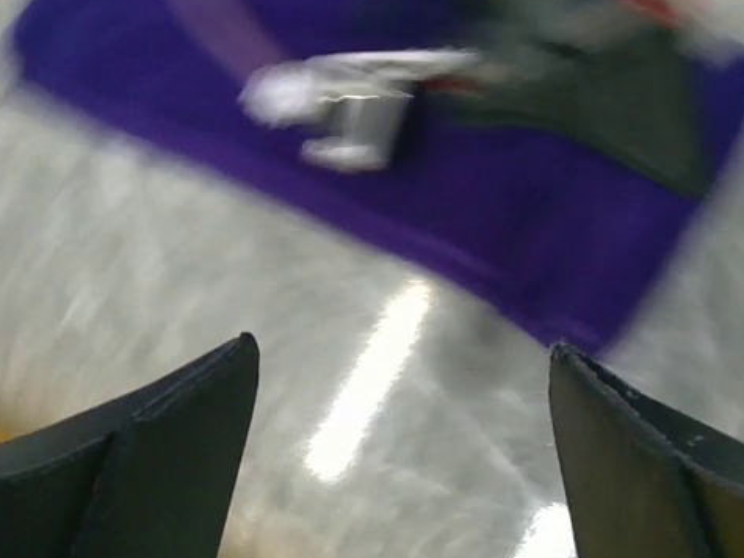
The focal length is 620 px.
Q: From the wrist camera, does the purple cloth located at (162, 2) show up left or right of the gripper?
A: left
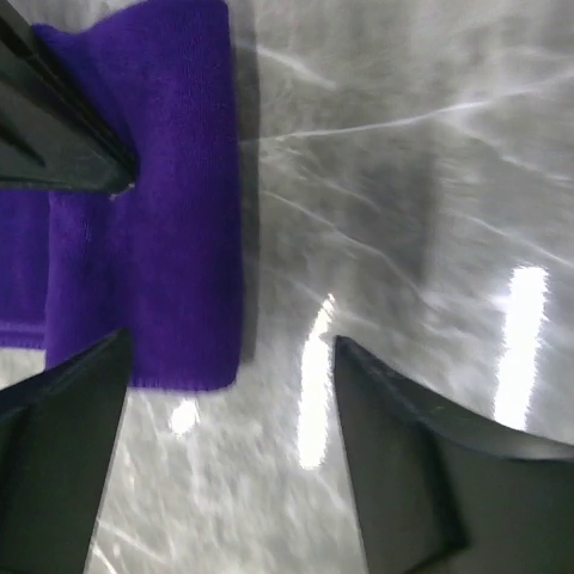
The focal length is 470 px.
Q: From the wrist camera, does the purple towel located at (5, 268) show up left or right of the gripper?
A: left
